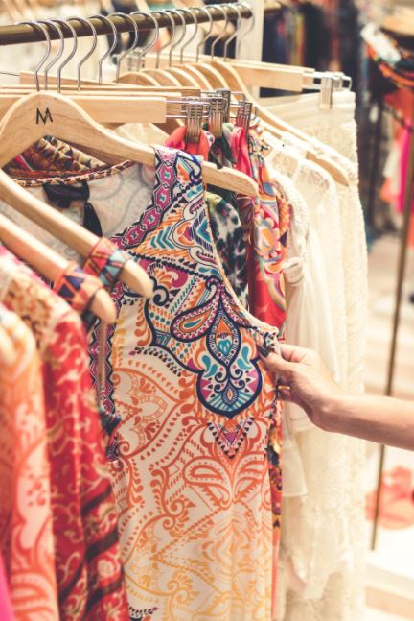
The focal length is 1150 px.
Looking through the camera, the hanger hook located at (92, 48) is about 5.4 feet away.
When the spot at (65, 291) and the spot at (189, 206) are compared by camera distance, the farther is the spot at (189, 206).
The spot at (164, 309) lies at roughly 5.0 feet from the camera.
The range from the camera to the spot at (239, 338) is 5.1 feet.
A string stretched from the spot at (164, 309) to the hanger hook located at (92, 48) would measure 1.3 feet.
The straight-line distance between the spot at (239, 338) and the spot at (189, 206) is 0.6 feet.
